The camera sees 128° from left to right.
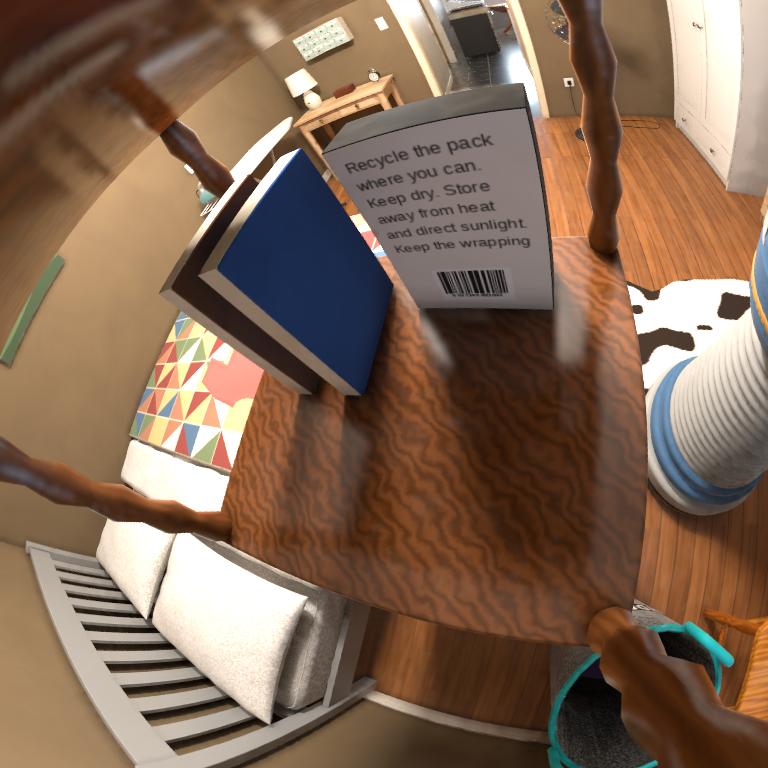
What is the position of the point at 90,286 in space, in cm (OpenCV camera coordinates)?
(-156.0, -51.8, 130.0)

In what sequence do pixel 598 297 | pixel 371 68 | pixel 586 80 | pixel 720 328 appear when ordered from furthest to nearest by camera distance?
pixel 371 68, pixel 720 328, pixel 598 297, pixel 586 80

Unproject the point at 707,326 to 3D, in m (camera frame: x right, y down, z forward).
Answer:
(1.476, -0.262, 1.054)

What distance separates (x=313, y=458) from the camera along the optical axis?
1.234ft

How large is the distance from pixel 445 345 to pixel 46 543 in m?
2.100

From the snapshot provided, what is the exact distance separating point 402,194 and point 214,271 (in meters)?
0.159

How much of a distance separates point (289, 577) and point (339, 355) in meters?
0.774

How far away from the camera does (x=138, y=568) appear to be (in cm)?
98.7

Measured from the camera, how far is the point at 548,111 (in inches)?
82.88

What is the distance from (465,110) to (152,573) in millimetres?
1570

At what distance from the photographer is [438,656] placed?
1021 millimetres

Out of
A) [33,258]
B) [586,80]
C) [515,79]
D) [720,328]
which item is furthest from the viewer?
[515,79]

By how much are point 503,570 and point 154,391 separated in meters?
1.877

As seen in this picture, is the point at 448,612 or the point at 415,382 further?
the point at 415,382

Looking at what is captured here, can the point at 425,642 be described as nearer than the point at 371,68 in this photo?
Yes

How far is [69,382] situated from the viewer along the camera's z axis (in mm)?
1231

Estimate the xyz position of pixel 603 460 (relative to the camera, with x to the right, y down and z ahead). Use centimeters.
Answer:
(18.8, 6.5, 24.7)

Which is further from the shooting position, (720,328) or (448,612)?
(720,328)

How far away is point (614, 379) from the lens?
270mm

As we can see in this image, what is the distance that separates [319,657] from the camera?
0.799m

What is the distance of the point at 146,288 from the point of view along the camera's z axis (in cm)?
162.1

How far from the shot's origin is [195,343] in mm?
1542

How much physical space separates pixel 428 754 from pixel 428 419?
1.169 metres
